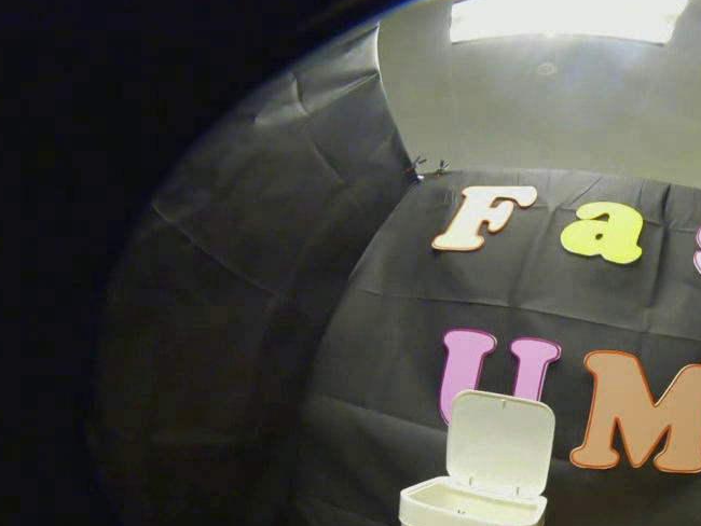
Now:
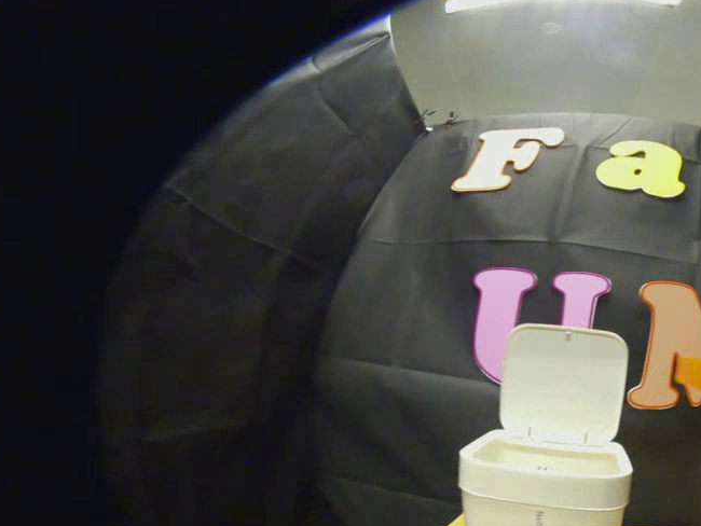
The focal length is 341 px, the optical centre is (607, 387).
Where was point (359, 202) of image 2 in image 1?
[351, 250]
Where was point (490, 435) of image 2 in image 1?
[434, 481]
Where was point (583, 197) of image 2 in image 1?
[546, 262]
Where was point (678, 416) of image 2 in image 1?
[617, 476]
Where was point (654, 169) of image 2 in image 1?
[614, 233]
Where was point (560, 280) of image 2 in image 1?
[516, 345]
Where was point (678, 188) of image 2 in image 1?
[636, 253]
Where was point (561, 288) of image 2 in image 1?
[516, 352]
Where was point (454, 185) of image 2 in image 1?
[434, 243]
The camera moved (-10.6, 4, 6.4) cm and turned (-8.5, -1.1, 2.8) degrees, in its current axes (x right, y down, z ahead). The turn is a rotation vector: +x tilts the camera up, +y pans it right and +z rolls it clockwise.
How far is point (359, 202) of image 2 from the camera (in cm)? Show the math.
Match in image 1: (351, 250)
Lens distortion: too large to triangulate
Depth by eye ~ 60.7 cm
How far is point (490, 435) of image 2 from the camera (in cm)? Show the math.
Match in image 1: (434, 481)
Lens distortion: too large to triangulate
Depth by eye ~ 45.7 cm
